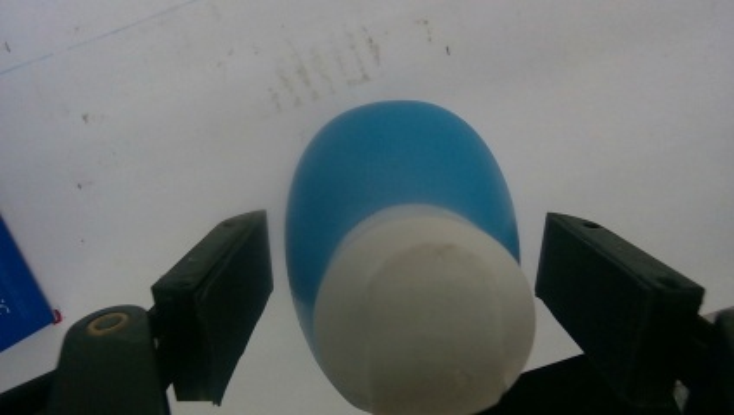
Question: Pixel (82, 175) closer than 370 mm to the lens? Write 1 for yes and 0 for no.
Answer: 1

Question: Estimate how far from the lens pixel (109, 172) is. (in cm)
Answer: Approximately 26.0 cm

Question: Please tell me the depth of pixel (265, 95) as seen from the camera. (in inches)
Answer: Approximately 9.9 in

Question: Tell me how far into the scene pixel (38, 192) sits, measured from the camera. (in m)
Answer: Approximately 0.260 m

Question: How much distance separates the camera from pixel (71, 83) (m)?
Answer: Approximately 0.248 m

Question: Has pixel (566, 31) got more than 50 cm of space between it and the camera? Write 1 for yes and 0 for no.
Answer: 0

